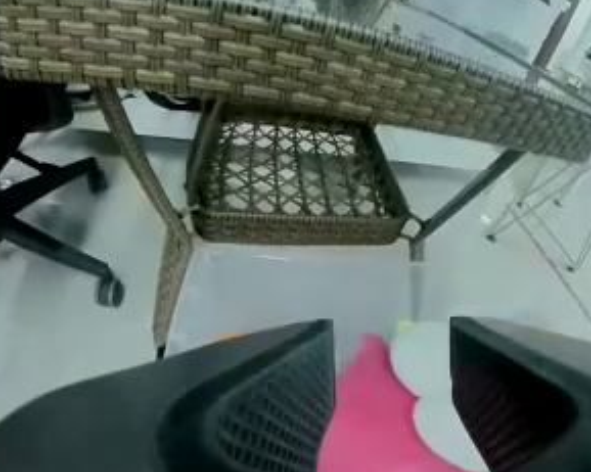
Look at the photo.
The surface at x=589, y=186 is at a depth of 148.6 cm.
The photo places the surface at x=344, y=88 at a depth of 19.2 cm.
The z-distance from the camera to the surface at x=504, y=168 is 33.9 cm.
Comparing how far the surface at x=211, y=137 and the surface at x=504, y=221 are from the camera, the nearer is the surface at x=211, y=137.
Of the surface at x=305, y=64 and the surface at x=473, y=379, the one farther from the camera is the surface at x=305, y=64.
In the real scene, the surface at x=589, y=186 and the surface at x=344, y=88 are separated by 236.4 cm, point to point.
